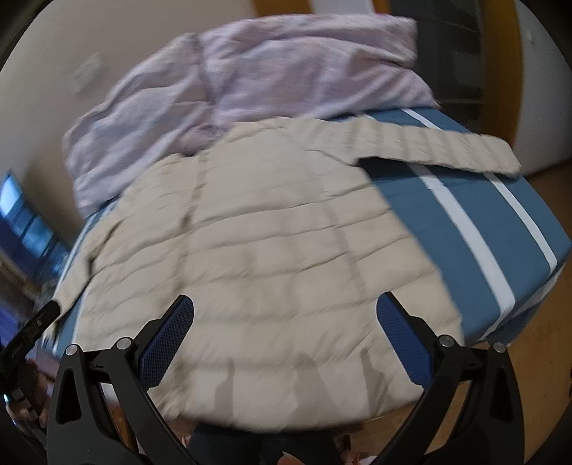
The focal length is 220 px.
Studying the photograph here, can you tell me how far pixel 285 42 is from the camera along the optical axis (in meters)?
0.364

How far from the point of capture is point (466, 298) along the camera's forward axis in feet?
0.509

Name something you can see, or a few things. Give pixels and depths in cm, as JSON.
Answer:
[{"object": "bed", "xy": [464, 222], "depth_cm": 20.8}]

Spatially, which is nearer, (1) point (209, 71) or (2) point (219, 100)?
(1) point (209, 71)

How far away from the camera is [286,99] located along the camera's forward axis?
1.476ft

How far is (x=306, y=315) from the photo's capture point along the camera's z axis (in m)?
0.181

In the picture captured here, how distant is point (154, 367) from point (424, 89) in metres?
0.699

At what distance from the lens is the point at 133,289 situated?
9.38 inches

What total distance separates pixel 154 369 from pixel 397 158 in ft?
1.110

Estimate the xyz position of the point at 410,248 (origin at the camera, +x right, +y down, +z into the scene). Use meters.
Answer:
(0.118, 0.015, 0.184)

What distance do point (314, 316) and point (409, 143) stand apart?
309 millimetres

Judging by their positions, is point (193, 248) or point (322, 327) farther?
point (193, 248)

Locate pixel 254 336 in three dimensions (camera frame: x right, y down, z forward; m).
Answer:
(-0.027, 0.089, 0.175)

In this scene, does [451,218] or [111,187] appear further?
[111,187]

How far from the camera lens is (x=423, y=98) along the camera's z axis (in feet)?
1.375

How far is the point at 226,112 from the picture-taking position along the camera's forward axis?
489 millimetres

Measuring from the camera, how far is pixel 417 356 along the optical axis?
6.3 centimetres

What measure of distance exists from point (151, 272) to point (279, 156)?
27.5 cm
